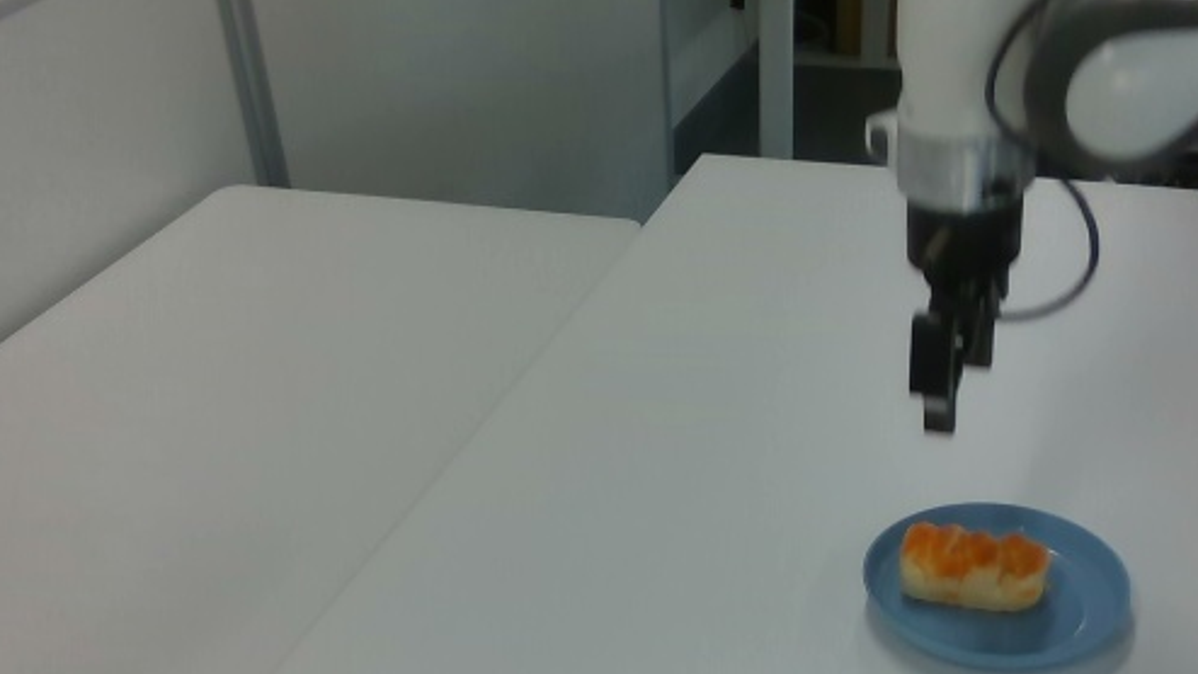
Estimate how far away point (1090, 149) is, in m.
0.81
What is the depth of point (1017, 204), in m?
0.95
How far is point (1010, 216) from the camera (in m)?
0.95
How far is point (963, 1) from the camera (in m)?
0.85
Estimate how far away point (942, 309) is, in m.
0.98
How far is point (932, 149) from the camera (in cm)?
91.5
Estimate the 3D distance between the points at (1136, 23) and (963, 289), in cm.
23.7
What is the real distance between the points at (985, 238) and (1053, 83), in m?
0.16
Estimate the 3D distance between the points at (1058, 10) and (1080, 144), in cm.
7.9
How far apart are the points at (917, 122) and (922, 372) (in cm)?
17.3
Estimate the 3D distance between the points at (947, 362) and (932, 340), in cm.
1.7
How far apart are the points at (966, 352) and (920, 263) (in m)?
0.07
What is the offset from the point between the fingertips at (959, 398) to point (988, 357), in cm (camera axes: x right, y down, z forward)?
2.6, -3.2, 1.9
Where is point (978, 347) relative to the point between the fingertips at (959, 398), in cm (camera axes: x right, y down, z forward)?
1.8, -3.9, 1.8
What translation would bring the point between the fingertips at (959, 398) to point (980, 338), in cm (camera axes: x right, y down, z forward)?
1.9, -4.6, 1.2
